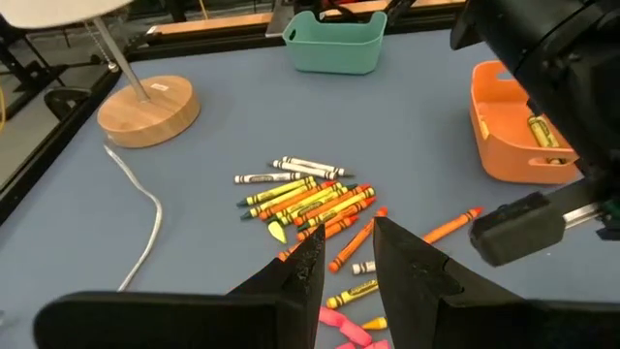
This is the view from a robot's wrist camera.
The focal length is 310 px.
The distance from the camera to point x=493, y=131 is 37.7 centimetres.
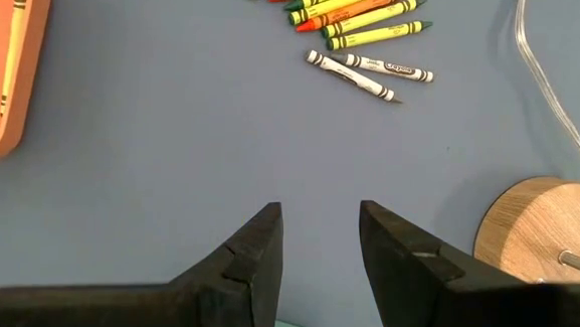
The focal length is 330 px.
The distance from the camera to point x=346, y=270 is 28.7 centimetres.
